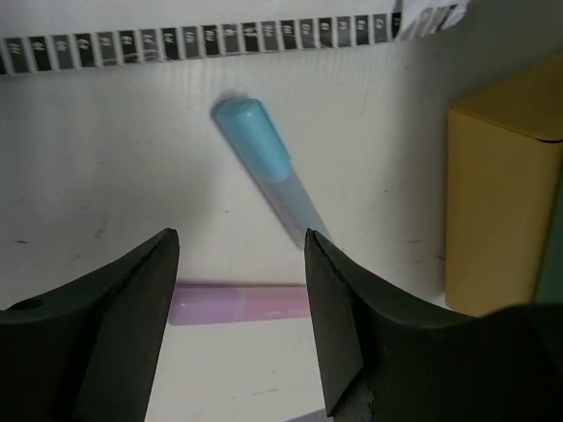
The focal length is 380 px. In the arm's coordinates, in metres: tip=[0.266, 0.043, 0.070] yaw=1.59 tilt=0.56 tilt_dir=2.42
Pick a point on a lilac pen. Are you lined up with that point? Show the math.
Lilac pen: pixel (237, 303)
Where the gripper would land: (198, 176)
Gap right in the image: about 0.015 m
Gap up in the image: about -0.083 m
Image right, in the arm's axes = (cos(yaw), sin(yaw)) = (cos(1.59), sin(1.59)) = (-0.019, 1.000)
Image up, in the arm's axes = (-sin(yaw), cos(yaw)) = (-1.000, -0.019)
Move = gap right * image right + gap up * image up = 0.015 * (-0.019, 1.000) + (-0.083) * (-1.000, -0.019) = (0.083, 0.017) m
New position = tip + move = (0.266, 0.043) + (0.083, 0.017) = (0.349, 0.060) m
Distance to move = sqrt(0.083^2 + 0.017^2) = 0.085 m
Lined up (within 0.02 m)? 0.085 >= 0.02, so no
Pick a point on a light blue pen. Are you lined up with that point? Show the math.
Light blue pen: pixel (271, 171)
Where the gripper would land: (198, 176)
Gap right in the image: about 0.034 m
Gap up in the image: about 0.004 m
Image right, in the arm's axes = (cos(yaw), sin(yaw)) = (cos(1.59), sin(1.59)) = (-0.019, 1.000)
Image up, in the arm's axes = (-sin(yaw), cos(yaw)) = (-1.000, -0.019)
Move = gap right * image right + gap up * image up = 0.034 * (-0.019, 1.000) + 0.004 * (-1.000, -0.019) = (-0.005, 0.034) m
New position = tip + move = (0.266, 0.043) + (-0.005, 0.034) = (0.261, 0.077) m
Distance to move = sqrt((-0.005)^2 + 0.034^2) = 0.034 m
Lined up (within 0.02 m)? 0.034 >= 0.02, so no
